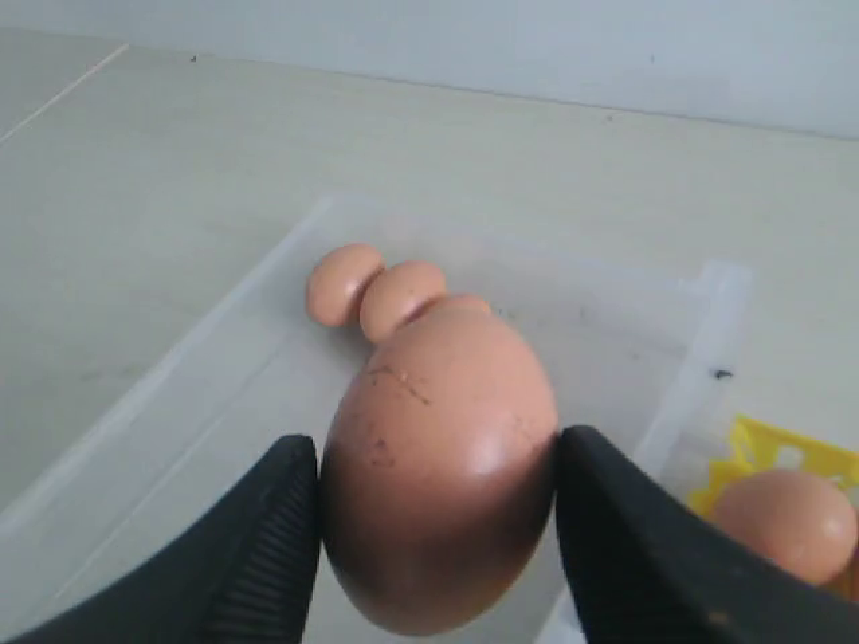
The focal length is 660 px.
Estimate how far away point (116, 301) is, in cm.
48.6
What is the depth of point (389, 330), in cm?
35.5
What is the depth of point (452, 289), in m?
0.421
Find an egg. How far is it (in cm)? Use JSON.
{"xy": [436, 486], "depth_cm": 10.2}
